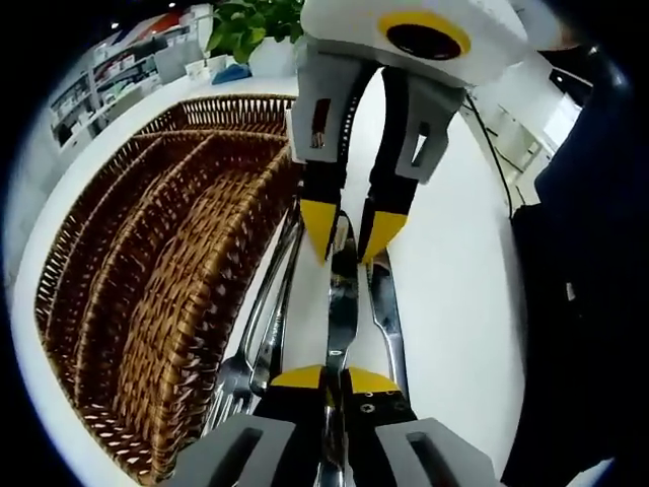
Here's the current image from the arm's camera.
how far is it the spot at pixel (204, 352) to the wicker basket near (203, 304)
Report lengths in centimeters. 3.0 centimetres
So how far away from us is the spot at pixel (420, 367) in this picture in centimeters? 12.6 centimetres
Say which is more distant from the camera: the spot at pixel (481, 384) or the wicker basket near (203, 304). the spot at pixel (481, 384)
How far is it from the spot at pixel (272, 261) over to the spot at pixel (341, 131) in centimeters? 9.7 centimetres
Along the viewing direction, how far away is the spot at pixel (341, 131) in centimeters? 9.0 centimetres
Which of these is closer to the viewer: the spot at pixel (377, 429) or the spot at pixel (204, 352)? the spot at pixel (377, 429)
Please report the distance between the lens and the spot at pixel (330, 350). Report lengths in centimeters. 12.5 centimetres
